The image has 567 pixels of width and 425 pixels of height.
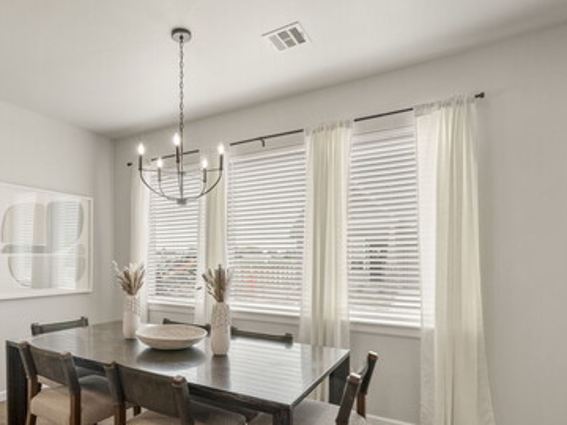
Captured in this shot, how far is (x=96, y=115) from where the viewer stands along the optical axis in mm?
3973

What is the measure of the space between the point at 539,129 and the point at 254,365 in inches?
96.4

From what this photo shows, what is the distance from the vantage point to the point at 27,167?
3.63m

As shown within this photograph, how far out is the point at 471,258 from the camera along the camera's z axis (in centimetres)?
295

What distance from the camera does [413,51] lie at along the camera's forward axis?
318 cm

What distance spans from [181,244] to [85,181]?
4.56 feet

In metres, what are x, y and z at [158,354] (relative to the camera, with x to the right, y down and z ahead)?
(-0.77, 0.86, 2.15)

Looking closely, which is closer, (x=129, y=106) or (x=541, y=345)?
(x=541, y=345)

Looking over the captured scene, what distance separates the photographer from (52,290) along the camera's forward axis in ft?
12.2

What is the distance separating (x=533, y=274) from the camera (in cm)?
289

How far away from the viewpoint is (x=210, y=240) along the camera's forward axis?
386cm

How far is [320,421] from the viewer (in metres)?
1.96

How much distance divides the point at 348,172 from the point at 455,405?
6.27 ft

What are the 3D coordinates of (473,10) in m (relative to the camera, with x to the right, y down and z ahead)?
(1.08, -1.17, 2.77)

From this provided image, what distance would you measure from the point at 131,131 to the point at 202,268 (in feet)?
6.24

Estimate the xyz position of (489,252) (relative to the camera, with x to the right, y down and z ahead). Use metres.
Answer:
(1.39, 0.32, 3.01)

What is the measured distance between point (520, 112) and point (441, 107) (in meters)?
0.48

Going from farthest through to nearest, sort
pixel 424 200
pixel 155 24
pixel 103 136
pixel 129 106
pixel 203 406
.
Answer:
pixel 103 136 > pixel 129 106 > pixel 424 200 > pixel 155 24 > pixel 203 406

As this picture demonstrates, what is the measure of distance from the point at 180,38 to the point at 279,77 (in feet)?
3.21

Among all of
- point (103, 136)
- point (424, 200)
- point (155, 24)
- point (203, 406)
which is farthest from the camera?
point (103, 136)

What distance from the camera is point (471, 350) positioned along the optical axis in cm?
285

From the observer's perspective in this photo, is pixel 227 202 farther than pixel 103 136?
No

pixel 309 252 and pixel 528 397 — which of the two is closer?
pixel 528 397
